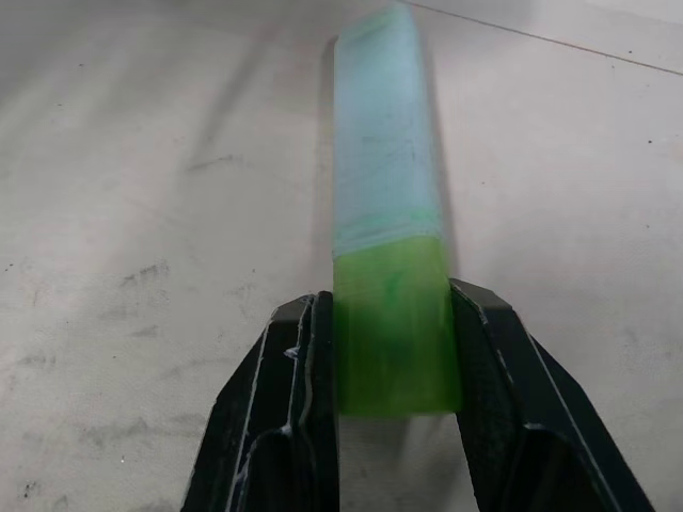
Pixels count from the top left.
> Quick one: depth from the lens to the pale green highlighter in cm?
approx. 9.6 centimeters
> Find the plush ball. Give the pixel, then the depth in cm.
not found
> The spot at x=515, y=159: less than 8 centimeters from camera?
no
